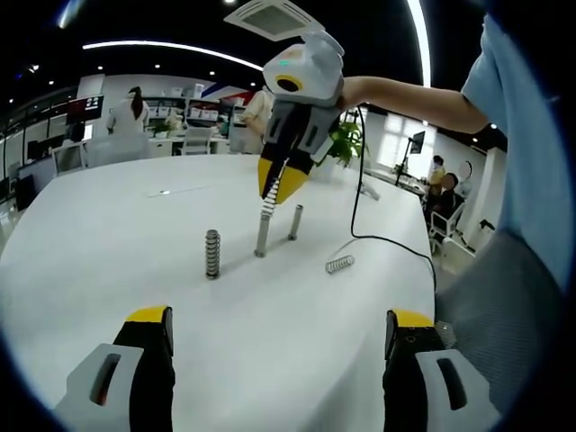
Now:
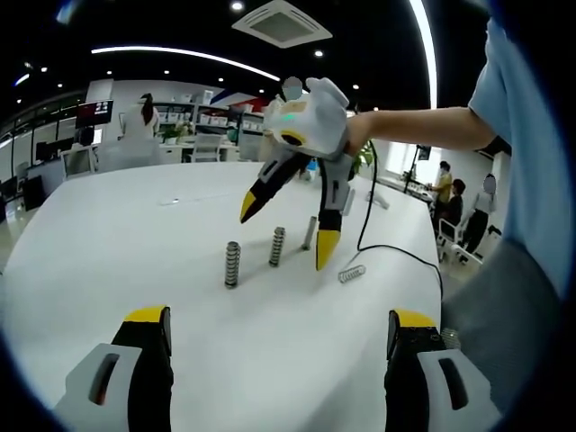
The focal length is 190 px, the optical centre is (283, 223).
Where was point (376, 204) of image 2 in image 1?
[366, 195]
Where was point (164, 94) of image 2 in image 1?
[154, 88]
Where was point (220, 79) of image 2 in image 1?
[212, 73]
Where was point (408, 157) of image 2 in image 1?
[400, 151]
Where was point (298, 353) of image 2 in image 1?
[283, 347]
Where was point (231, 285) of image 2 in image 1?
[213, 276]
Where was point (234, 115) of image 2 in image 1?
[225, 108]
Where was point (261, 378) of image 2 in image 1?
[244, 373]
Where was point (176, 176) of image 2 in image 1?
[166, 169]
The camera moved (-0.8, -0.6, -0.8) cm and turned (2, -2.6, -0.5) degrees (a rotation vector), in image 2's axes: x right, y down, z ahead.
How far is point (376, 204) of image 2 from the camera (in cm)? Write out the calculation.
Match in image 1: (366, 195)
Lens distortion: too large to triangulate
Estimated depth ~ 77.4 cm
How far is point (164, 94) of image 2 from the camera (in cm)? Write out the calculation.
Match in image 1: (154, 88)
Lens distortion: too large to triangulate
Estimated depth ~ 358.7 cm
